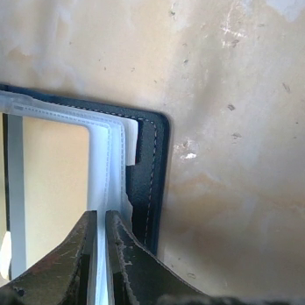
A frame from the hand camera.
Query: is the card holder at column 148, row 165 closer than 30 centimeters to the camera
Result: Yes
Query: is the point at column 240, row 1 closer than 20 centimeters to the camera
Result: Yes
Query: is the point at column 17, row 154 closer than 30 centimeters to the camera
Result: Yes
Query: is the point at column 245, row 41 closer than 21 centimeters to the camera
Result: Yes
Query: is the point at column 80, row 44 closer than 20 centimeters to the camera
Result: Yes
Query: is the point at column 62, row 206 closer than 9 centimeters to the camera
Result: No
